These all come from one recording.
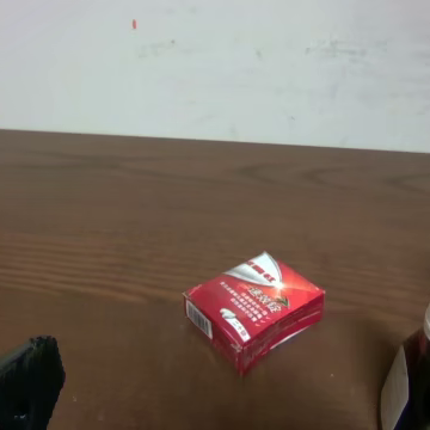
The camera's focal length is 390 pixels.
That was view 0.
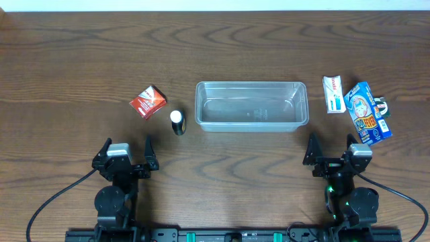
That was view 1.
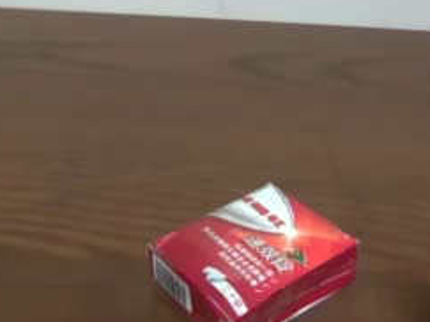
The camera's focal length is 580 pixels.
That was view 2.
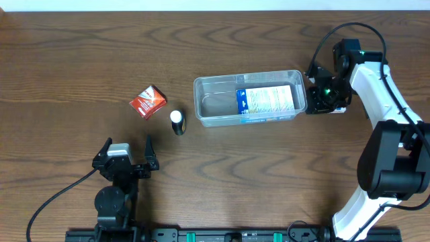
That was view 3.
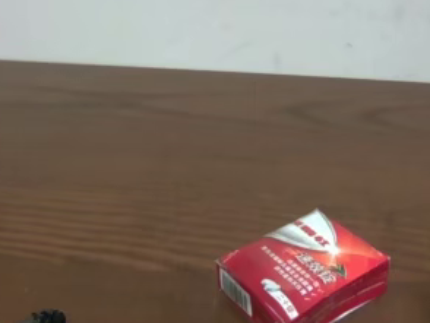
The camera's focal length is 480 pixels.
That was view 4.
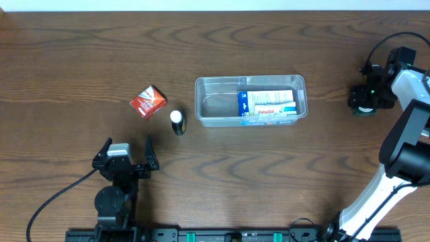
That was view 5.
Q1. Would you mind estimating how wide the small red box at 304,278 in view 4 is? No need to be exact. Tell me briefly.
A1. roughly 84 mm

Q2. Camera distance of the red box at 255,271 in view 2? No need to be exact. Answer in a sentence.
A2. The red box at 255,271 in view 2 sits about 275 mm away.

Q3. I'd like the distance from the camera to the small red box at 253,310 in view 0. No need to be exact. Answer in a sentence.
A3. I'd say 278 mm.

